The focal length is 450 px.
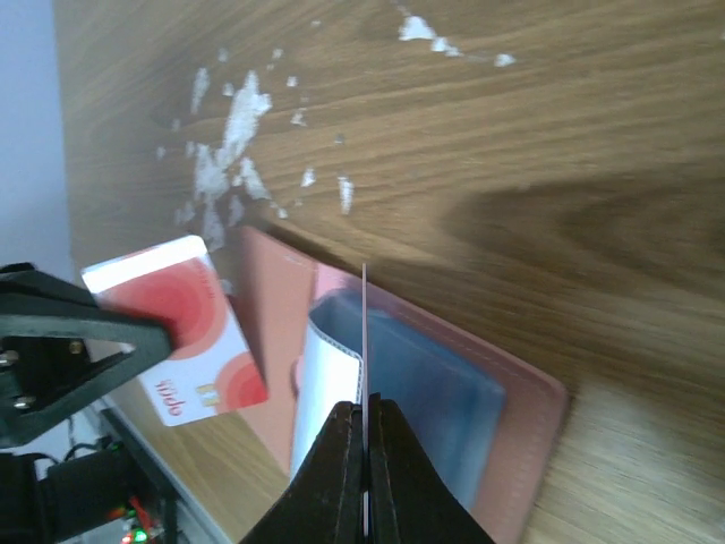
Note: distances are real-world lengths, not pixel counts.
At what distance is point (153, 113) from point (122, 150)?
0.082m

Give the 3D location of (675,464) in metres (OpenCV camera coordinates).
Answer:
(0.068, 0.041, 0.095)

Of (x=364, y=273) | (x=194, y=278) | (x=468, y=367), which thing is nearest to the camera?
(x=468, y=367)

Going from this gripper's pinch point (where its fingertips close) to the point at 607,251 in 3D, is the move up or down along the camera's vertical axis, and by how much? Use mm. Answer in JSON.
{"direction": "up", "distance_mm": 38}

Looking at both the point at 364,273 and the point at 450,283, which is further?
the point at 364,273

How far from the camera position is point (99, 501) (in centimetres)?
36.9

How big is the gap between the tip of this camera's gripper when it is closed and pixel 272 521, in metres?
0.046

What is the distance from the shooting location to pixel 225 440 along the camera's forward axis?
0.264 meters

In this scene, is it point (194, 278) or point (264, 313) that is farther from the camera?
point (264, 313)

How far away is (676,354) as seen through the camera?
3.68 inches

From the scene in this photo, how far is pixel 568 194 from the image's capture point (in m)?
0.108

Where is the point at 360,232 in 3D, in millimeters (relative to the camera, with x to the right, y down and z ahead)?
(-1, -15, 163)

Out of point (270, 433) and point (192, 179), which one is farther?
point (192, 179)

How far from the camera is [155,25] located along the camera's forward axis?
29.4cm

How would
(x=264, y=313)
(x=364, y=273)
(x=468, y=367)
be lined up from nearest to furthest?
(x=468, y=367) → (x=364, y=273) → (x=264, y=313)

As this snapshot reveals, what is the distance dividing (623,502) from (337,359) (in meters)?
0.080

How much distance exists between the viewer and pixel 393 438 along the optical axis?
72 millimetres

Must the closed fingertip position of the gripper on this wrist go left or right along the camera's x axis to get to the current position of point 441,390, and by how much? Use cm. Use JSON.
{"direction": "right", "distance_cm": 2.1}

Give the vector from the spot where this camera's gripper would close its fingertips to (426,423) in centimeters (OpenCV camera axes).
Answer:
(1.7, 0.9, 2.9)

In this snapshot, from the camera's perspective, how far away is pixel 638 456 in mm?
101

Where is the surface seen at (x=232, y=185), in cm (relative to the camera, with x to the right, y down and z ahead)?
(-6.9, -4.6, 23.2)

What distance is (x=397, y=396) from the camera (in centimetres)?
13.0

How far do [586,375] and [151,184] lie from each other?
31.6cm

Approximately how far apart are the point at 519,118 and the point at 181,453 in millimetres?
321

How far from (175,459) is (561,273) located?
1.081ft

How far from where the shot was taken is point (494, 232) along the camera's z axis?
12.3 cm
